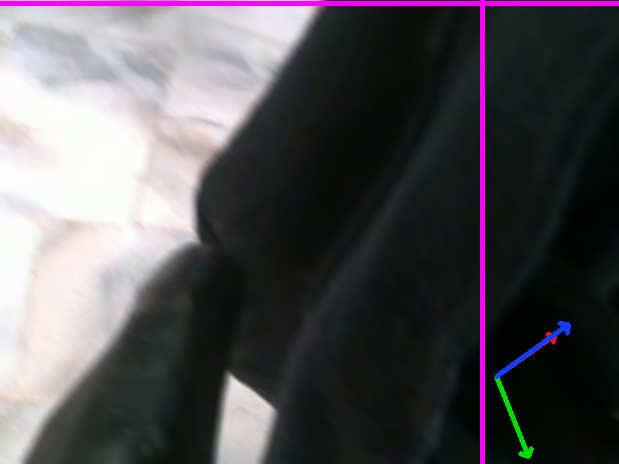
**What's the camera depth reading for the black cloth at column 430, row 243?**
6.5 centimetres

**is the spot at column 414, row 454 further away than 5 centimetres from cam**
Yes

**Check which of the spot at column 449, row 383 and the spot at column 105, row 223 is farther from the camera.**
The spot at column 105, row 223

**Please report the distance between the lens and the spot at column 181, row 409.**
6.0 centimetres

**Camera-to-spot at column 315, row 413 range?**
7.7 centimetres

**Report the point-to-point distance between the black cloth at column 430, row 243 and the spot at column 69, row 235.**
80.3 centimetres

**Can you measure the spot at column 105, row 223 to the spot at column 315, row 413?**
78.6 centimetres

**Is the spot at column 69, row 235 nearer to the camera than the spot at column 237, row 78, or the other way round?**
The spot at column 69, row 235

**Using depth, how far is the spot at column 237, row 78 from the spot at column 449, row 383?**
95.4 centimetres

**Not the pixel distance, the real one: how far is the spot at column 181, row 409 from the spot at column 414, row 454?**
3.2 centimetres

